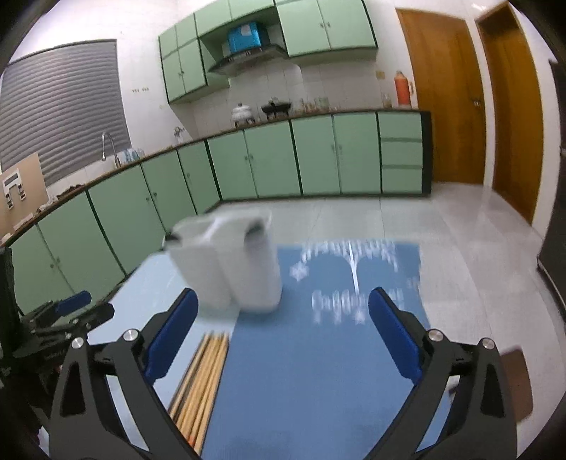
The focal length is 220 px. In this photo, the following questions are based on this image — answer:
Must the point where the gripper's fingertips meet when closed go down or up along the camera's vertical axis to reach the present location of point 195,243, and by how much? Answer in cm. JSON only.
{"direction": "up", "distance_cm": 2.2}

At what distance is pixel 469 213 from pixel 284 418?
1.910 m

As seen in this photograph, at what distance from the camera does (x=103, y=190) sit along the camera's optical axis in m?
1.069

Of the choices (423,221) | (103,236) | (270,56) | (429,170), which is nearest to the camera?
(103,236)

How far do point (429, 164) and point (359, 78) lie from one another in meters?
1.119

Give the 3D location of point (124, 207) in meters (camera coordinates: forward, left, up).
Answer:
(1.243, 1.147, 0.174)

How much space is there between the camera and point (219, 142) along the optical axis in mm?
2004

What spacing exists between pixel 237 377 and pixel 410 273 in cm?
30.3

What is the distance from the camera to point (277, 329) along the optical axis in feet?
0.858

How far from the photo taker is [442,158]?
1802 mm

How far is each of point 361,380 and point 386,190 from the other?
1.822m

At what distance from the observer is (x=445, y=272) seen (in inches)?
34.80

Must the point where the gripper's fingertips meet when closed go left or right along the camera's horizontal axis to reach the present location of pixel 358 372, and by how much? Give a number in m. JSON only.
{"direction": "right", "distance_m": 0.079}

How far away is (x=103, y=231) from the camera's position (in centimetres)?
109.6

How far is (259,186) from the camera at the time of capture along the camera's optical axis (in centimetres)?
213.5

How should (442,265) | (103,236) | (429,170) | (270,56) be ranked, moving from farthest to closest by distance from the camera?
(270,56), (429,170), (103,236), (442,265)

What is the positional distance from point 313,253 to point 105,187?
4.874 ft

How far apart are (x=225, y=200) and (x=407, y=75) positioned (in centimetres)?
242.2

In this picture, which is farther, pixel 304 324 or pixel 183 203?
pixel 183 203

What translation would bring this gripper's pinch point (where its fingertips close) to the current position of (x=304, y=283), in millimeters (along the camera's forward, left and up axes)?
(201, -30, -45)

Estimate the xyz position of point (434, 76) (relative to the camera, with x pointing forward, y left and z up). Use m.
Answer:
(1.374, -1.535, 1.583)

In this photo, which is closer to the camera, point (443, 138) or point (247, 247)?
point (247, 247)

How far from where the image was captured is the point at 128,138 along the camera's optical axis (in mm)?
1636

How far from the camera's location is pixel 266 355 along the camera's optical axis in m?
0.229

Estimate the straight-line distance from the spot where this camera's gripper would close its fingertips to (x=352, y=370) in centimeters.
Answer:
14.9

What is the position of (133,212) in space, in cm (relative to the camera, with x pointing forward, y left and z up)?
(131.5, 110.9, 13.9)
